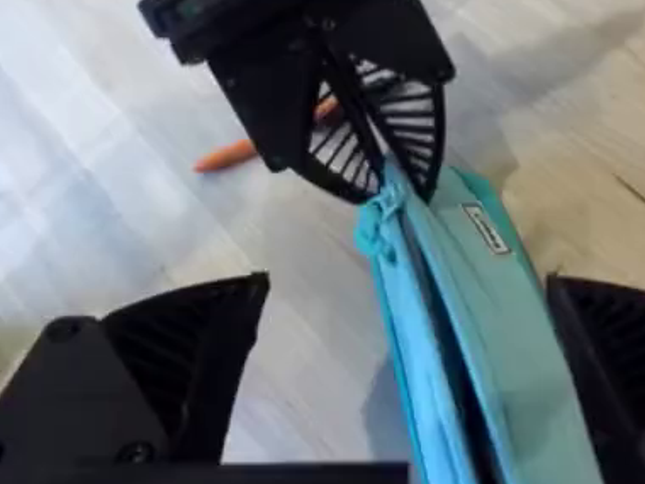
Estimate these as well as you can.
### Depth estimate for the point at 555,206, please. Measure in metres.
about 0.332m

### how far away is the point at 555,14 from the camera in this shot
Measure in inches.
about 13.9in

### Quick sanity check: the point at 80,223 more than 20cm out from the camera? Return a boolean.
true

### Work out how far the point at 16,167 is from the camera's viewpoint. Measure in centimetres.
about 47.9cm

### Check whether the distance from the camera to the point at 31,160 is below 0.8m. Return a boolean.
true

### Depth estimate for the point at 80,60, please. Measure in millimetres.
about 479mm

